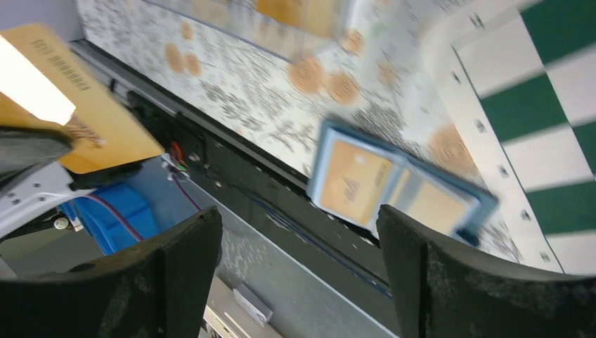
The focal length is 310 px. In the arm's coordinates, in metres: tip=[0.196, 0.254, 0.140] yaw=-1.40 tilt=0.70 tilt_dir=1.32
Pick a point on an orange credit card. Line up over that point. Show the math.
Orange credit card: at (55, 98)
Spot straight below the gripper: (407, 115)
Offset right in the picture: about -0.090 m
Offset up in the picture: about 0.054 m
Picture right, in the arm's axes = (cos(yaw), sin(yaw)) = (cos(-1.40), sin(-1.40)) = (0.170, -0.985)
Picture up, in the arm's axes = (-sin(yaw), cos(yaw)) = (0.985, 0.170)
Move = offset right * picture right + offset up * picture up = -0.090 * (0.170, -0.985) + 0.054 * (0.985, 0.170) = (0.038, 0.098) m
Target = tip + move = (0.196, 0.254) + (0.038, 0.098) = (0.234, 0.352) m
Distance to move = sqrt(0.038^2 + 0.098^2) = 0.105 m
Lined up before the move (within 0.02 m)? 0.105 >= 0.02, so no
